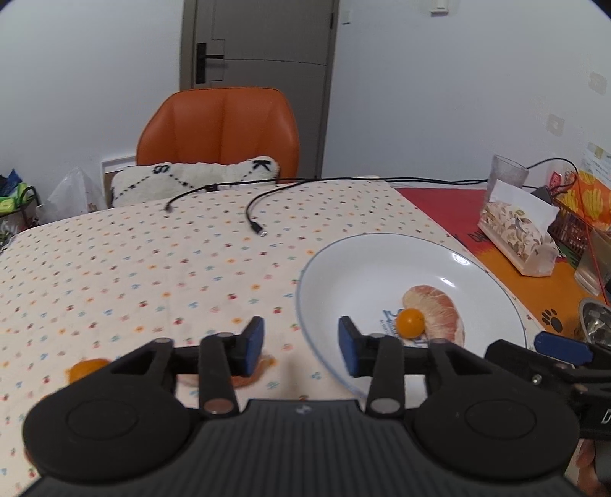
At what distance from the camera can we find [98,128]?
1158 millimetres

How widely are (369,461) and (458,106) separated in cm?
107.4

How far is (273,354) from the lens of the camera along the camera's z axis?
21.2cm

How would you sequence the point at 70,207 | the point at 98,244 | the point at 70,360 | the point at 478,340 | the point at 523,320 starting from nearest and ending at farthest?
the point at 70,360
the point at 478,340
the point at 523,320
the point at 98,244
the point at 70,207

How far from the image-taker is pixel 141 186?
640 millimetres

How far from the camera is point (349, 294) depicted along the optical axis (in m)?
0.260

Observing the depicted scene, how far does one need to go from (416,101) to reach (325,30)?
0.857m

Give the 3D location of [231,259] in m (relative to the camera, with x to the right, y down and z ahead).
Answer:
(-0.079, 0.005, 0.306)

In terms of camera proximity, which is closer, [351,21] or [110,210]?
[110,210]

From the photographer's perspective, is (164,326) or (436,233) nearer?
(164,326)

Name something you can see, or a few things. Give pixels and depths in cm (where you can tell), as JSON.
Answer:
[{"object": "peeled pomelo segment", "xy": [439, 309], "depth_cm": 23.0}, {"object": "glass", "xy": [507, 176]}, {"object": "tissue box", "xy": [516, 233], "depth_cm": 34.0}, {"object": "white plate", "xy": [343, 267], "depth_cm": 26.9}, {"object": "orange chair", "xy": [218, 129], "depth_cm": 75.6}, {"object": "small orange fruit", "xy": [410, 322], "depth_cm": 21.8}]

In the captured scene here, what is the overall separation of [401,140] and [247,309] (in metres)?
1.123

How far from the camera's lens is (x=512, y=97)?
1.897ft

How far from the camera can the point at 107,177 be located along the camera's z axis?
126.7 centimetres

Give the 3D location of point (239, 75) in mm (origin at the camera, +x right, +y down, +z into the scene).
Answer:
(-354, -1000, 1321)

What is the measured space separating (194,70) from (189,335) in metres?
1.530

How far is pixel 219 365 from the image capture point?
0.080 m

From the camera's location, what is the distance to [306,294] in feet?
0.727
